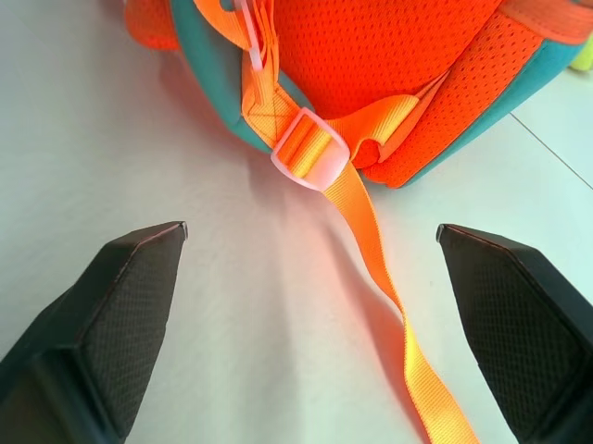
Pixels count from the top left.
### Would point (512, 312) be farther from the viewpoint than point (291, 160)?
no

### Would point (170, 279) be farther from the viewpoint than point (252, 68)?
no

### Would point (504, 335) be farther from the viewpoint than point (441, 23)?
no

